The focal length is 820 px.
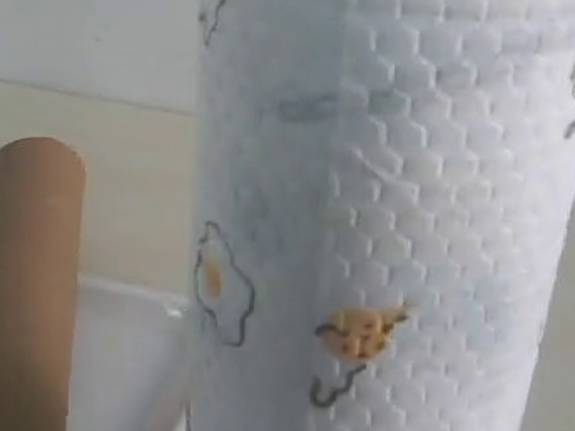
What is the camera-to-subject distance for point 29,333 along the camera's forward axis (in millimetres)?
327

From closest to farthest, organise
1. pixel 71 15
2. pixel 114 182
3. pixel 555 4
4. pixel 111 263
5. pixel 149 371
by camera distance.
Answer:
pixel 555 4, pixel 149 371, pixel 111 263, pixel 114 182, pixel 71 15

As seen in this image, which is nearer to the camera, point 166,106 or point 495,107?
point 495,107

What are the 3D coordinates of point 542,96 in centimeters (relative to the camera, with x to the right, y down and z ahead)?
(4.2, -1.9, 13.2)

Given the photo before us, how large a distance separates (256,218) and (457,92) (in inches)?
1.74

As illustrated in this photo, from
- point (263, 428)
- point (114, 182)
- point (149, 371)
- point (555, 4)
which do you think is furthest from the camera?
point (114, 182)

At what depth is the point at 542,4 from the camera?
0.402 feet

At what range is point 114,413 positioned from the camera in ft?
1.21

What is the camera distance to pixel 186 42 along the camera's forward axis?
0.58 m

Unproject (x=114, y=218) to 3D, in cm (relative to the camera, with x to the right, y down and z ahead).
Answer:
(-10.2, 0.1, 50.0)

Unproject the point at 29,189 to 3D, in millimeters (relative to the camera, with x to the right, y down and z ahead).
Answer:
(-123, -13, 404)

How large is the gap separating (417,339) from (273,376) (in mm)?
30

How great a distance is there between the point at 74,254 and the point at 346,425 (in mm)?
245

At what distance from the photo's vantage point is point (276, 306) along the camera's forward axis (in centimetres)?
15.7

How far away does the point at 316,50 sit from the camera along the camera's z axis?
0.13m

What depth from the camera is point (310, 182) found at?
14.0cm

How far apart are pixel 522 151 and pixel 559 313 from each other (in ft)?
1.07

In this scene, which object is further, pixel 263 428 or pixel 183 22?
pixel 183 22

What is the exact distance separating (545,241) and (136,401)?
258mm

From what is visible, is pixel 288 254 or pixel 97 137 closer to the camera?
pixel 288 254

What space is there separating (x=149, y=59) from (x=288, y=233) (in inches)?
18.85

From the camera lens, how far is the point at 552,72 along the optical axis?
13.1 cm

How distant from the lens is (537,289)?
161 mm
